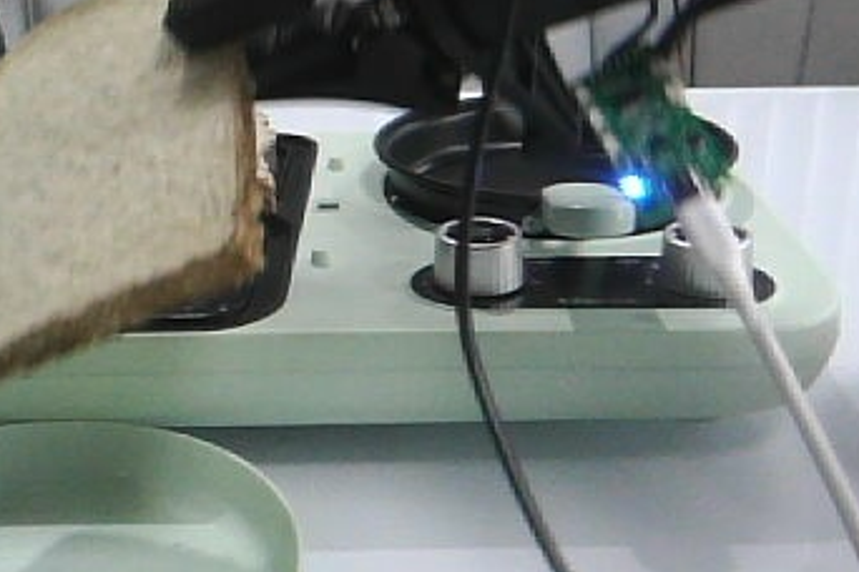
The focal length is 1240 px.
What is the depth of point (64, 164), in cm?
36.9
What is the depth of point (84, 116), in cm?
37.7
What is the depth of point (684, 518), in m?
0.426
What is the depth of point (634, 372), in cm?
42.6
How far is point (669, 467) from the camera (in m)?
0.458
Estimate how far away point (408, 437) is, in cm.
48.0
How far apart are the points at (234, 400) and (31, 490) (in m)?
0.078
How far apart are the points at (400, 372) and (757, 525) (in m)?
0.133
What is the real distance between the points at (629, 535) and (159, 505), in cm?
16.0
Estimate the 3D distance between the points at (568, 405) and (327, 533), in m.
0.095
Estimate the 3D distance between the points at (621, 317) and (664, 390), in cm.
2.9
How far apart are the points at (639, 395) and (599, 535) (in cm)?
5.2
